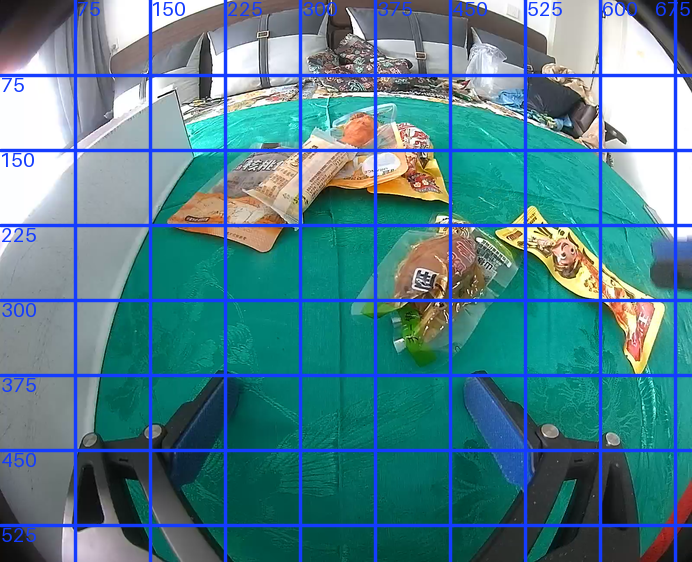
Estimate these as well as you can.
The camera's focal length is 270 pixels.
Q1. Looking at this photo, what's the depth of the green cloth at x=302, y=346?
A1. 121 millimeters.

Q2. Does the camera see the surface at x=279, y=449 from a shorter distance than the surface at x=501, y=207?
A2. Yep.

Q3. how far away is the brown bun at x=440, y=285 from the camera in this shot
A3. 111 millimeters.

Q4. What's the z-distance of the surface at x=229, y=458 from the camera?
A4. 89 millimeters.

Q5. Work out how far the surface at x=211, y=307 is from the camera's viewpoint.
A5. 133 millimeters.

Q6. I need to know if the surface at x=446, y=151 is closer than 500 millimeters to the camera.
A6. Yep.

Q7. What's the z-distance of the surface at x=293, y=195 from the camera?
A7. 153 millimeters.

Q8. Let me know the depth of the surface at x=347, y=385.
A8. 110 millimeters.

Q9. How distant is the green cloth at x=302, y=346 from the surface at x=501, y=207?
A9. 192 millimeters.

